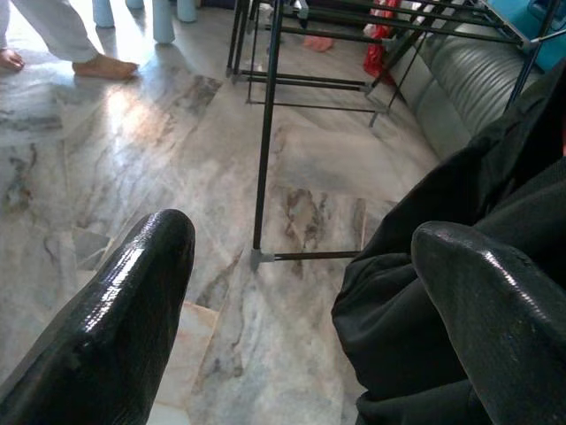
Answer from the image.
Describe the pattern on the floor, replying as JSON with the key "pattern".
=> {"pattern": "marble-like veining with grey and brown streaks"}
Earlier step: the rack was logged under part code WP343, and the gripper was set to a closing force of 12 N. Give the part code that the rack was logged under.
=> The rack was logged under part code WP343.
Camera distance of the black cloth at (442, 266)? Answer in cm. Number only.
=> 8.9
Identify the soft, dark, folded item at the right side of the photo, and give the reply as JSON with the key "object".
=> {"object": "black cloth"}
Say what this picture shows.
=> Two dark gripper fingers reach over a shiny marble-look floor, with a black metal-bar frame, a draped black cloth and a person's bare feet in view.
